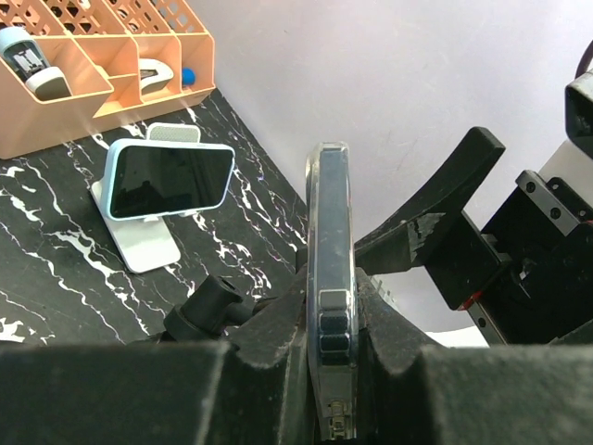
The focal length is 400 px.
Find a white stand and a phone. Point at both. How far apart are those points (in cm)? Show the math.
White stand: pixel (144, 240), depth ≈ 43.9 cm
Phone: pixel (166, 180), depth ≈ 39.2 cm
Difference in the image plane ≈ 7.6 cm
Depth difference = 43.9 − 39.2 = 4.7 cm
Total distance = √(difference in the image plane² + depth difference²) = √(7.6² + 4.7²) = 8.9 cm
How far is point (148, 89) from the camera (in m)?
0.511
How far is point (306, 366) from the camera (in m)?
0.090
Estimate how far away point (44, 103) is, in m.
0.331
